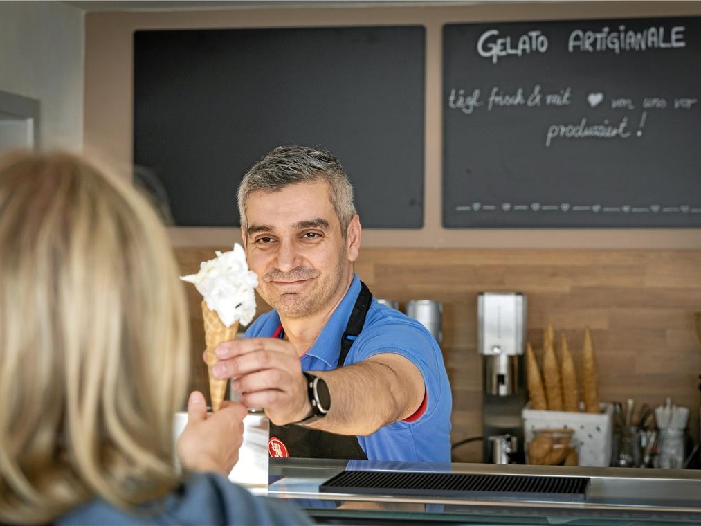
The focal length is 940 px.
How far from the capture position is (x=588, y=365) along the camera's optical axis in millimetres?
2901

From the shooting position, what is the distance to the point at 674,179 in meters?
2.99

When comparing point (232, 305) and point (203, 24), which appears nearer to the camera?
point (232, 305)

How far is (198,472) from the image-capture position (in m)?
0.75

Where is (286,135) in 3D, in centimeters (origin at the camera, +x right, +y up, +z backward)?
(-22, 43, -320)

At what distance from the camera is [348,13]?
314cm

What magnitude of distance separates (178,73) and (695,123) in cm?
172

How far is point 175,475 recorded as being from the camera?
0.69 metres

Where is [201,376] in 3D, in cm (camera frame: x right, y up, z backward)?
(-52, -39, -329)

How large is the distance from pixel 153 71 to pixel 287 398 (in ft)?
8.02

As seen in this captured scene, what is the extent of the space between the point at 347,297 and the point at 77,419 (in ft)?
3.73

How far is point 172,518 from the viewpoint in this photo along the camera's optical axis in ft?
2.22

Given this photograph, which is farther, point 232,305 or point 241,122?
point 241,122

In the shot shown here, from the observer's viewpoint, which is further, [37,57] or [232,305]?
[37,57]

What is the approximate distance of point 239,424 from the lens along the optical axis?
3.31ft

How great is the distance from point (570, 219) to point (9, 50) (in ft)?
5.99

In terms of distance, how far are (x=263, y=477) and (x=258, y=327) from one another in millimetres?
740

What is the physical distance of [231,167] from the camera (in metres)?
3.23

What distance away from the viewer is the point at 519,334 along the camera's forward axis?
291cm

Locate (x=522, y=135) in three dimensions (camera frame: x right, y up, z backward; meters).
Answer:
(0.56, 0.41, -3.05)

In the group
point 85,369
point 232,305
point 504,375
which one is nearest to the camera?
point 85,369

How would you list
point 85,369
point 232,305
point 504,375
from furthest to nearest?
point 504,375 > point 232,305 > point 85,369

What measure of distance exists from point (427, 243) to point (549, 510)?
206 cm
